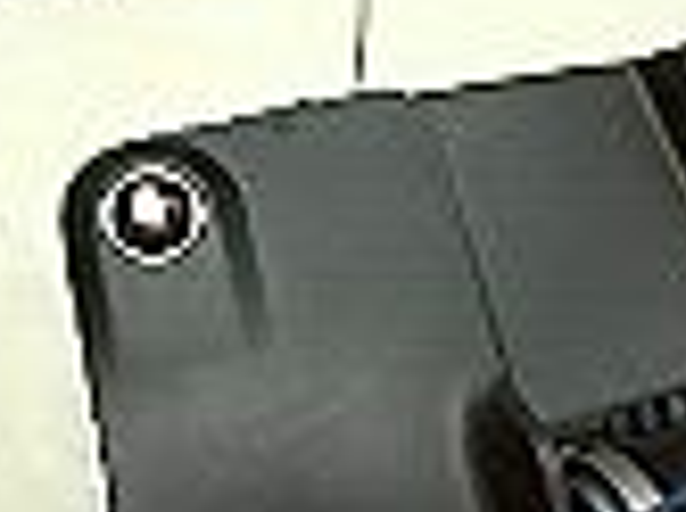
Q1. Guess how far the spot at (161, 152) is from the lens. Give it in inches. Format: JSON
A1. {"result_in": 17.9}

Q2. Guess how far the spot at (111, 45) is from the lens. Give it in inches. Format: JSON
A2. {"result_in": 28.6}

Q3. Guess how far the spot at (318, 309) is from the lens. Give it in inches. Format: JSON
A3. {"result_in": 17.4}

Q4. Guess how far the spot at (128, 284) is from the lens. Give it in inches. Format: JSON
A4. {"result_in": 17.4}

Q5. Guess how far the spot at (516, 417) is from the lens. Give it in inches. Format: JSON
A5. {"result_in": 16.0}

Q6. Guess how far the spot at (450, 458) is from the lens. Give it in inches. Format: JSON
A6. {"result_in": 16.4}

